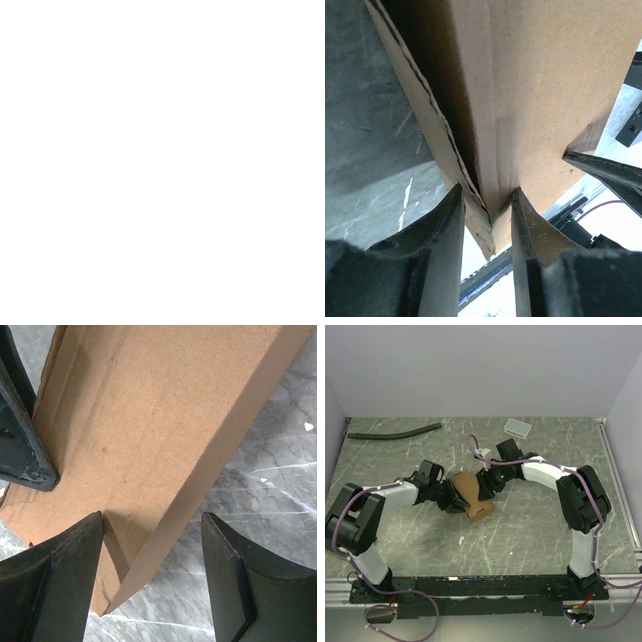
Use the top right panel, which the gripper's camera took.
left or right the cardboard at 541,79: right
